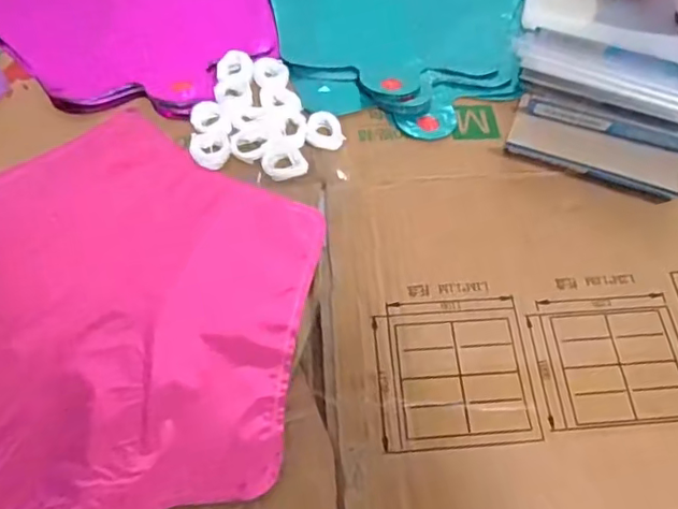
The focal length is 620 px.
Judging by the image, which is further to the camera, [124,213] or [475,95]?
[475,95]

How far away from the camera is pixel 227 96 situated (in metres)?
0.43

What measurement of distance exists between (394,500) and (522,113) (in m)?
0.27

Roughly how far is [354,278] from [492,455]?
121mm

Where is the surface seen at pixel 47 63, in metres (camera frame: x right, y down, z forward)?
(-0.214, -0.141, 0.460)

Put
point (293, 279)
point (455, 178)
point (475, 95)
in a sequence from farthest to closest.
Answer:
point (475, 95)
point (455, 178)
point (293, 279)

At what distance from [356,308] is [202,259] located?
0.09 meters

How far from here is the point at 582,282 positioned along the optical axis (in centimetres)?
35.9

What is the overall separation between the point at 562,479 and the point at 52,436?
25.2cm

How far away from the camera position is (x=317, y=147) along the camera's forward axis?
40.8 centimetres

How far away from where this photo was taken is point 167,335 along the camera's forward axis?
0.34 meters

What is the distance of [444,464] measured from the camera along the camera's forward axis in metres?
0.31

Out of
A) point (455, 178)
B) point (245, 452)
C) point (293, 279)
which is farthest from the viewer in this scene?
point (455, 178)

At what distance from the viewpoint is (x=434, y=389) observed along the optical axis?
0.33m

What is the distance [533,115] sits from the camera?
42.0 cm

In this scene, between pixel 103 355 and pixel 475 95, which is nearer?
pixel 103 355

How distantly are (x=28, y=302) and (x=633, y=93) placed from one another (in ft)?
1.34

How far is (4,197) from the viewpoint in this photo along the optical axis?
1.307ft

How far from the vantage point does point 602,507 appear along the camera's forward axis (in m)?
0.30

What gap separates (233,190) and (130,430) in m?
0.15

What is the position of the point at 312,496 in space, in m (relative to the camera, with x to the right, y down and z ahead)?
(-0.012, 0.117, 0.309)

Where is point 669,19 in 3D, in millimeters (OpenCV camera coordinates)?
(267, -190, 472)

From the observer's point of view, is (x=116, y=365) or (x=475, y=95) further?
(x=475, y=95)
